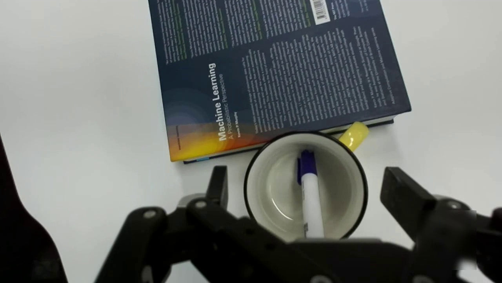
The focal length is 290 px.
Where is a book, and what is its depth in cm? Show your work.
Pixel: (277, 67)
Edge pixels: (159, 82), (394, 50)
Apparent span = √((394 - 159)² + (82 - 50)²) = 237 px
Physical span ≈ 23.7 cm
Distance from the camera = focal length × physical span / apparent span = 290 × 23.7 / 237 = 29.0 cm
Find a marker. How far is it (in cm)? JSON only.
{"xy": [307, 171], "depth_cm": 26.9}
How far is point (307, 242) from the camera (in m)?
0.098
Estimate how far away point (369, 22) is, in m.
0.280
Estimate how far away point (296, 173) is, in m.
0.303
